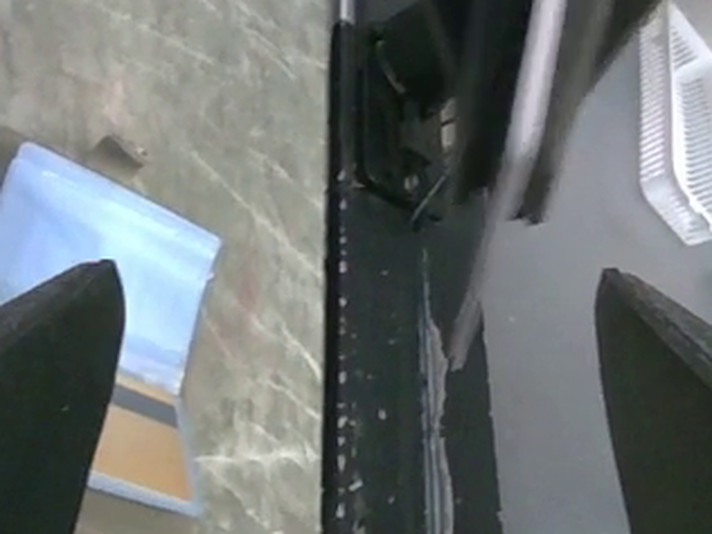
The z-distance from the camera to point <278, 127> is 51.7 centimeters.
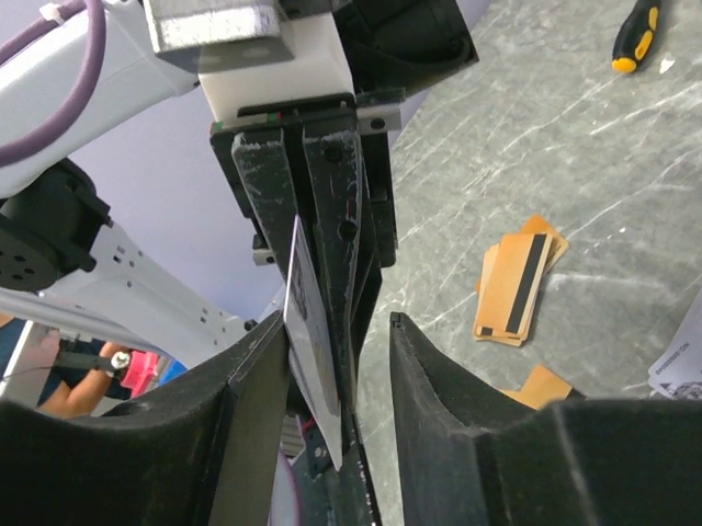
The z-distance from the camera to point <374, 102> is 20.4 centimeters.
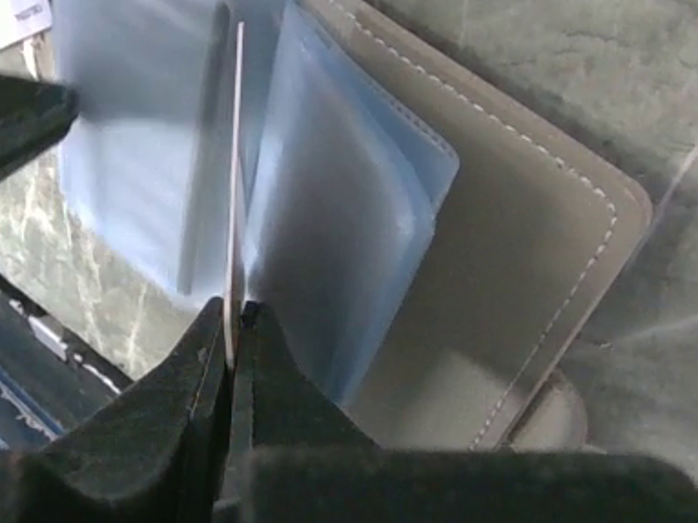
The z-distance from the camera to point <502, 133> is 13.4 centimeters.
